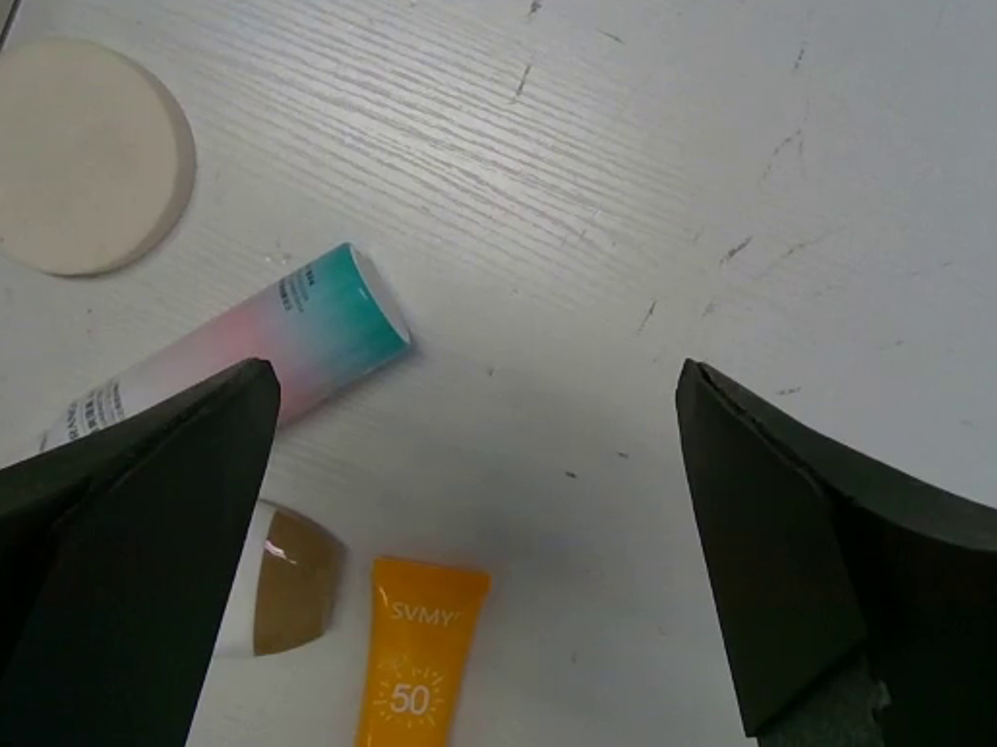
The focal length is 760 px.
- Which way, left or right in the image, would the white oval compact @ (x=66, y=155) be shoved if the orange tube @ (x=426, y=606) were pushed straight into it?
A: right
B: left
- B
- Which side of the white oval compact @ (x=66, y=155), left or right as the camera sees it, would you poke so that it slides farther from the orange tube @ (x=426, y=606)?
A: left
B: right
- B
